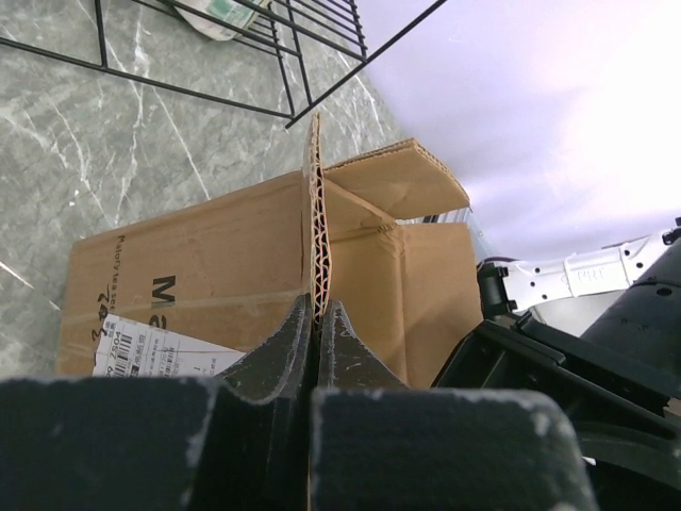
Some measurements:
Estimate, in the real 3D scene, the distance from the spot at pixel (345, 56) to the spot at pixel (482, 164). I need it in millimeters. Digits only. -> 331
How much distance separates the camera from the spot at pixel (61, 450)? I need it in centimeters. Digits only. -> 3.1
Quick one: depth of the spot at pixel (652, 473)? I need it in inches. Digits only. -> 5.5
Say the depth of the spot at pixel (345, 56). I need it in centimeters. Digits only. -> 68.4
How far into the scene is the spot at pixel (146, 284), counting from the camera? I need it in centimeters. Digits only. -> 22.5
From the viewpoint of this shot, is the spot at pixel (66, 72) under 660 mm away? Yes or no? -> Yes
